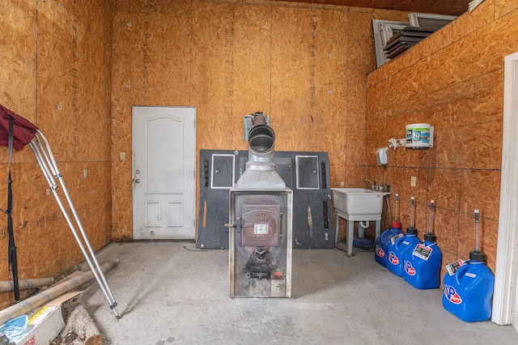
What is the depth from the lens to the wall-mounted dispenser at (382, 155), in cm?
376.2
